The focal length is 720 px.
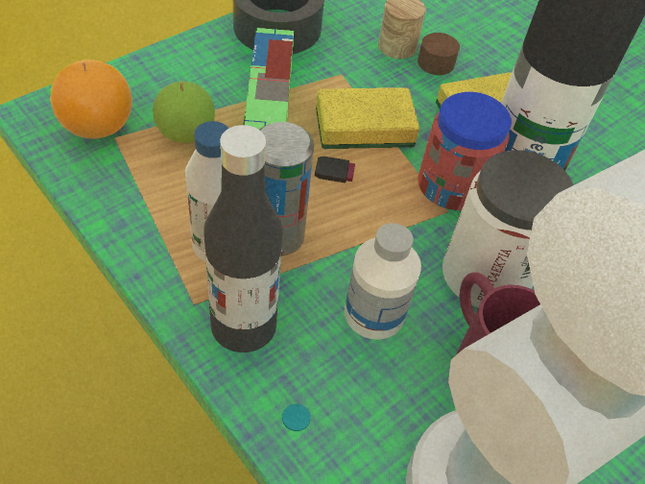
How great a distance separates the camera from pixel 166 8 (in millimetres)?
2115

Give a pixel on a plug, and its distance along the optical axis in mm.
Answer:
(334, 169), 774 mm

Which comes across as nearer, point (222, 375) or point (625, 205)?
point (625, 205)

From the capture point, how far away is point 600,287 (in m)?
0.300

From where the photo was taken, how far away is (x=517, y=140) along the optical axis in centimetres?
73.0

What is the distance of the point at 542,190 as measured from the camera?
23.87 inches

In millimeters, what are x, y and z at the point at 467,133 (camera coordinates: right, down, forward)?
(136, -101, 685)

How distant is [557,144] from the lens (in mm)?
719

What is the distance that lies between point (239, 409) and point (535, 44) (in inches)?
16.36

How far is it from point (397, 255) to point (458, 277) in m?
0.115

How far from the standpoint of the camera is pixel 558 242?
1.019 feet

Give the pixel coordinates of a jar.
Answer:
(501, 220)

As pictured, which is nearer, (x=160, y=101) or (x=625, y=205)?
(x=625, y=205)

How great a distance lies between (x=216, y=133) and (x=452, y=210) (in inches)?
11.26

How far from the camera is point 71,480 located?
125.8 cm

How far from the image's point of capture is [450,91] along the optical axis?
2.751 ft

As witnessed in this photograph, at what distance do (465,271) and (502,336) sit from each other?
260mm

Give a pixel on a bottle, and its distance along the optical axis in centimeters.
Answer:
[382,282], 59.7 centimeters

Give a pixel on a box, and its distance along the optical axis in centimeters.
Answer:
(270,78), 80.8 centimeters

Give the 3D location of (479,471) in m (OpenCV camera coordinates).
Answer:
(0.106, 0.155, 0.489)
